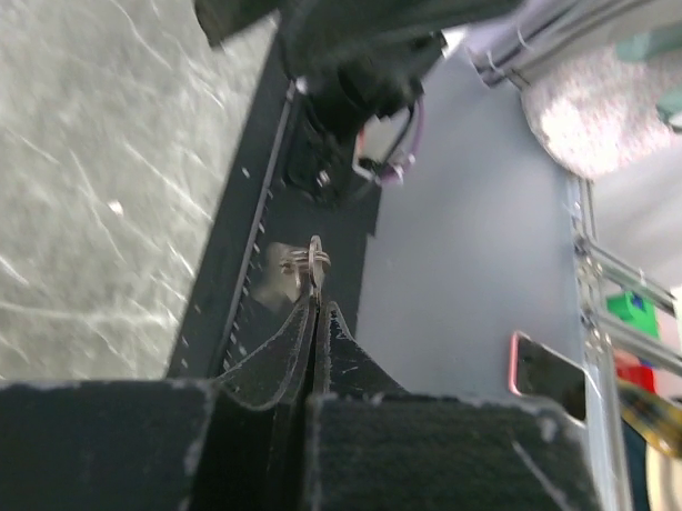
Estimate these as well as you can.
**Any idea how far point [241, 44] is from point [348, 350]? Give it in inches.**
17.4 in

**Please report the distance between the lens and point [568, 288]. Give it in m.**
0.647 m

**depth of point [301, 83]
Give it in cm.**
47.4 cm

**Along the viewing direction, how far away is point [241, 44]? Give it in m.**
0.452 m

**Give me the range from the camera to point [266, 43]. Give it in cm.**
47.1 cm

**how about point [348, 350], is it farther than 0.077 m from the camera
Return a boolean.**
true

